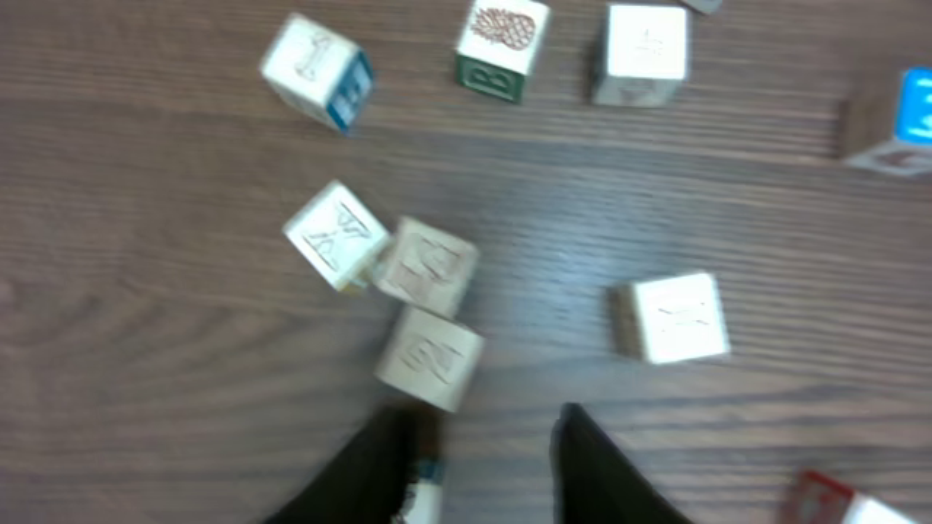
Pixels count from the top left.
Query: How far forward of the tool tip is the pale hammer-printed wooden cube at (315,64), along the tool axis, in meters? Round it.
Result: 0.13 m
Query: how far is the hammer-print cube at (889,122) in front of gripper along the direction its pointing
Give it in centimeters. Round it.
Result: 12 cm
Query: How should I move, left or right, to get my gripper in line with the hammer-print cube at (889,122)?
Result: right
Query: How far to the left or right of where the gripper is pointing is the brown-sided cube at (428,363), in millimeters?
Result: left by 14 mm
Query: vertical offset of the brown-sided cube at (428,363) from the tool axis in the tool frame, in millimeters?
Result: down by 39 mm
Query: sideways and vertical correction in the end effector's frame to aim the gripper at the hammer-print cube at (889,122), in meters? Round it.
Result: right by 0.17 m, then up by 0.04 m
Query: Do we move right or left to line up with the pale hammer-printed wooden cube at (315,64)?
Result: left
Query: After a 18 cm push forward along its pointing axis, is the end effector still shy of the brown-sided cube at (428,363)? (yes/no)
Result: no
